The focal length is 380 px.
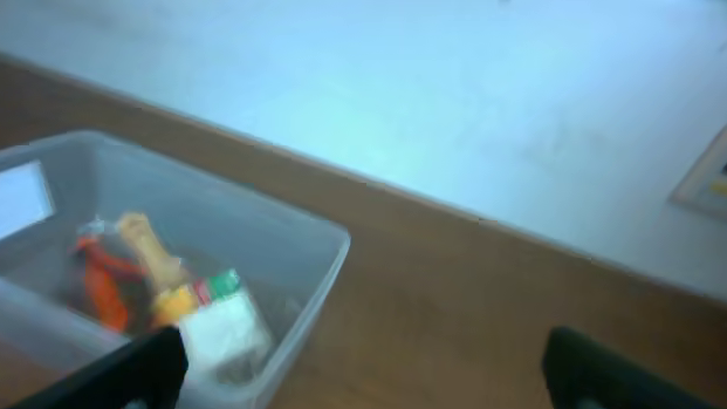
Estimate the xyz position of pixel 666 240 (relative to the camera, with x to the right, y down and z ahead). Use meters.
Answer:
(0.493, 0.059, 0.612)

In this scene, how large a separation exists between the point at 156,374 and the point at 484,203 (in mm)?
636

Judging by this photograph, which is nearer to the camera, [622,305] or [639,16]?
[639,16]

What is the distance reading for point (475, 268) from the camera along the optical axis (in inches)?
21.14

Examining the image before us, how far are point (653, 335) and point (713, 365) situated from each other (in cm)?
6.8

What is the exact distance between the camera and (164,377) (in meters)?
0.086

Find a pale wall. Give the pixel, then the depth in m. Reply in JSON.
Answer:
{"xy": [460, 89], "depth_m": 0.591}

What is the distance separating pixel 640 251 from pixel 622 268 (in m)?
0.042

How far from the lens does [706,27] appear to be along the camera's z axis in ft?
1.589

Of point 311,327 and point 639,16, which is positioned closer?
point 311,327

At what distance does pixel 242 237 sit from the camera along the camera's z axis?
394 mm

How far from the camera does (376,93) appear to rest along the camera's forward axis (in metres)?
0.625

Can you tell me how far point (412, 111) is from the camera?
624 millimetres

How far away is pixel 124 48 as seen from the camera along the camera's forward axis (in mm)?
697

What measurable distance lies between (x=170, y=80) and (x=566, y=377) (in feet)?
2.583

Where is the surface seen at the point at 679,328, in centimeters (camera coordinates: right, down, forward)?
(44.7, 17.5, 53.2)

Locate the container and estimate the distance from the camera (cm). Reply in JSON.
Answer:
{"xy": [299, 227], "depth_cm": 36.5}

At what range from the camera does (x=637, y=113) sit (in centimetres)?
54.5

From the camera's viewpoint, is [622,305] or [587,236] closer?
[622,305]
